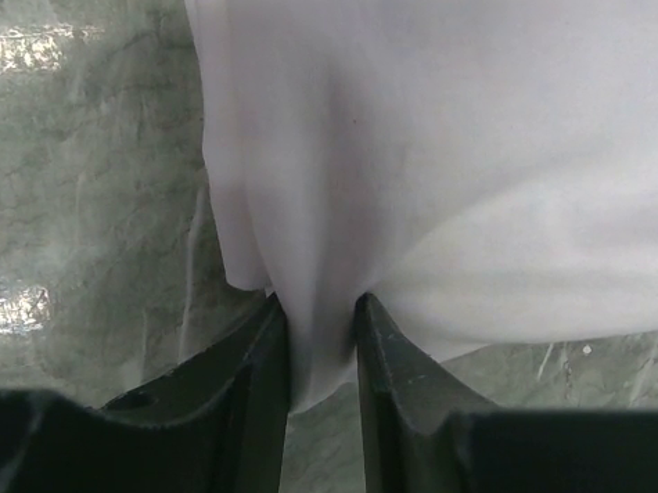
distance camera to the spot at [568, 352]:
198 mm
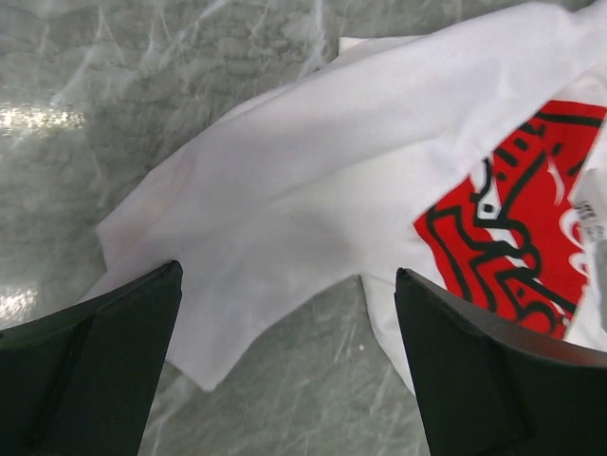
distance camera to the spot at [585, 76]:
287 mm
